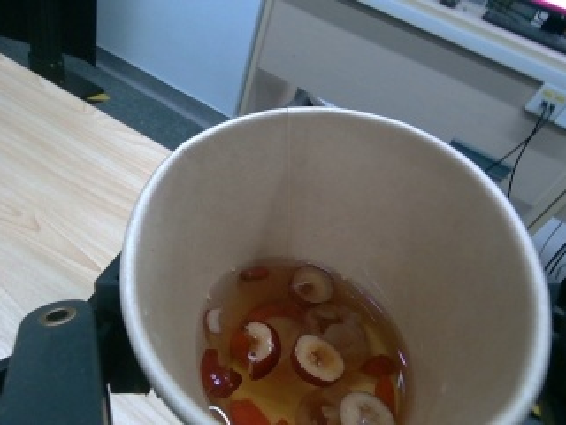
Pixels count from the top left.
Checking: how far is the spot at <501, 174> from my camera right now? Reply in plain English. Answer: Measured from the camera, the spot at <501, 174> is 130.7cm away.
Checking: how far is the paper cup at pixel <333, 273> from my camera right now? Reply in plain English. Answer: Measured from the camera, the paper cup at pixel <333, 273> is 13.7cm away.
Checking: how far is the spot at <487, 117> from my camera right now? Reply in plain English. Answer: Measured from the camera, the spot at <487, 117> is 124.4cm away.
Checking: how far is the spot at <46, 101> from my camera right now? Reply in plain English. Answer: Measured from the camera, the spot at <46, 101> is 47.5cm away.
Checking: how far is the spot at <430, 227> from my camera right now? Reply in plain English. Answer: Measured from the camera, the spot at <430, 227> is 9.8cm away.
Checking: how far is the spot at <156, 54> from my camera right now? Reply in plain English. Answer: Measured from the camera, the spot at <156, 54> is 164.6cm away.
